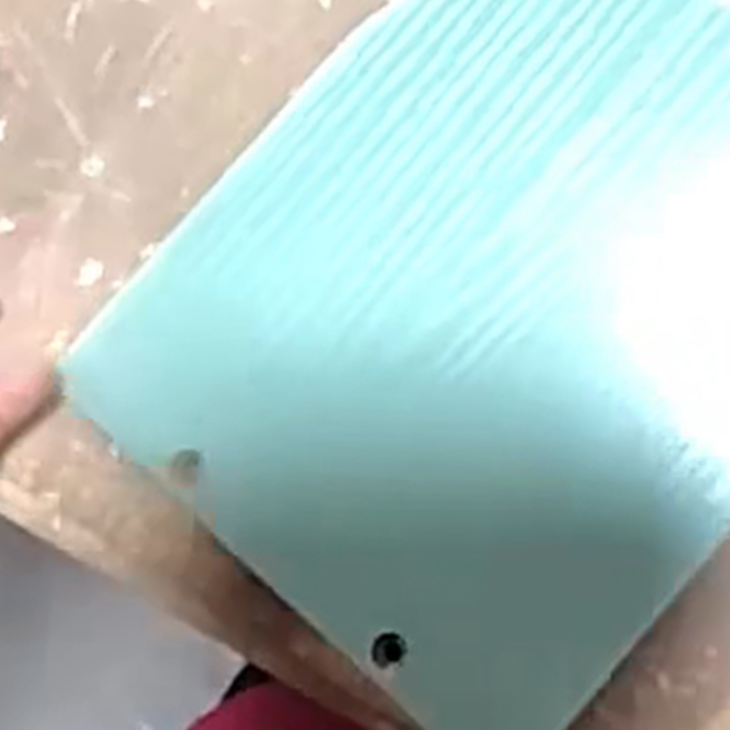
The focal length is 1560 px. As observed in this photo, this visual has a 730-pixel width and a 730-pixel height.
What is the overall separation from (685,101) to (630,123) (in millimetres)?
14

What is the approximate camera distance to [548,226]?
367mm

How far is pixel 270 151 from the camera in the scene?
0.376 metres

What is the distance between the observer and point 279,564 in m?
0.374

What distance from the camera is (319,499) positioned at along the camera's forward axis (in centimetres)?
37.3

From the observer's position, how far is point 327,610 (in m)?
0.370

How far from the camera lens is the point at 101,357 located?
1.256ft

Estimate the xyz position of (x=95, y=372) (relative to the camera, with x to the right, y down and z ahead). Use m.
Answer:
(-0.063, 0.001, 0.383)

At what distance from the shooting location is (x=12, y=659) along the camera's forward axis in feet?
4.323

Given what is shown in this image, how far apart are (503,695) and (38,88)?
19.0cm

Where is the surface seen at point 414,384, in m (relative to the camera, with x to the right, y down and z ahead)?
(0.012, 0.005, 0.371)

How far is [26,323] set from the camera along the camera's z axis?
0.399 m

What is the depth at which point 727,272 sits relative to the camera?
359mm

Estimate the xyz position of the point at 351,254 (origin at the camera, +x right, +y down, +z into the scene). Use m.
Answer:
(-0.003, -0.026, 0.373)

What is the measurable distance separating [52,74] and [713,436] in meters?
0.189
